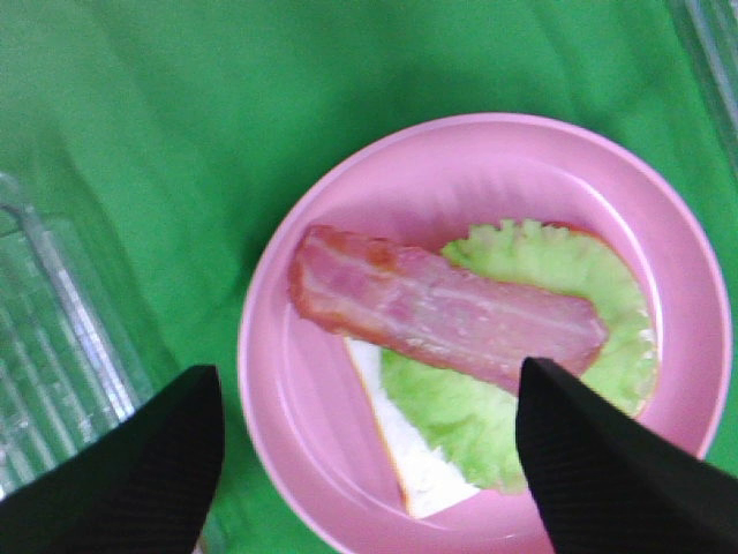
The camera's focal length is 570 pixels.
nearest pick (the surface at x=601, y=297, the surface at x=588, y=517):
The surface at x=588, y=517.
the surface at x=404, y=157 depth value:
238 millimetres.
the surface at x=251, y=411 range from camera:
233 millimetres.
